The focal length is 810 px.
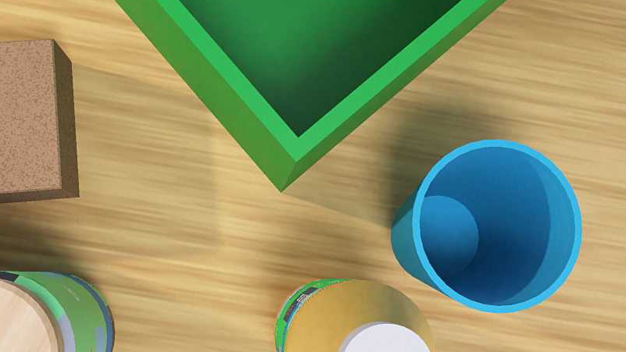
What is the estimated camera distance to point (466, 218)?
437 mm

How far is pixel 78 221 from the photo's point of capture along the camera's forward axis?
0.42 m

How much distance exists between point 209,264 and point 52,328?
138 millimetres

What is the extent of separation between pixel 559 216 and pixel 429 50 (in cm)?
9.2

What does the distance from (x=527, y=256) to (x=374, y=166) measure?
0.334 ft

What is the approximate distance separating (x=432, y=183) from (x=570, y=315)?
0.392 feet

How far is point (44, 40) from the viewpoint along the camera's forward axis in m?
0.39

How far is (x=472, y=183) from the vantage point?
0.40m

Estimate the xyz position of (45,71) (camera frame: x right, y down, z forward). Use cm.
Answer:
(-12.7, -5.0, 38.5)

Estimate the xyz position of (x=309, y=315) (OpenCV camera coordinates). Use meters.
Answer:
(-0.001, 0.052, 0.301)

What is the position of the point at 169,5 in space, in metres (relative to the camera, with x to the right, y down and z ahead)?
(-0.056, -0.067, 0.318)

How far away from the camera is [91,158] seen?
0.43 meters

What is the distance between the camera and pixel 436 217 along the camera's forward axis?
435mm

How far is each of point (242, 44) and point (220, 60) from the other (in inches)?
4.89

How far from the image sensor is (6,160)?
379 mm

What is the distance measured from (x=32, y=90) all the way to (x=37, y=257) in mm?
89

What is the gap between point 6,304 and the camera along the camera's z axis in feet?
0.96

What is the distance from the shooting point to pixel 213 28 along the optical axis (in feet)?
1.44
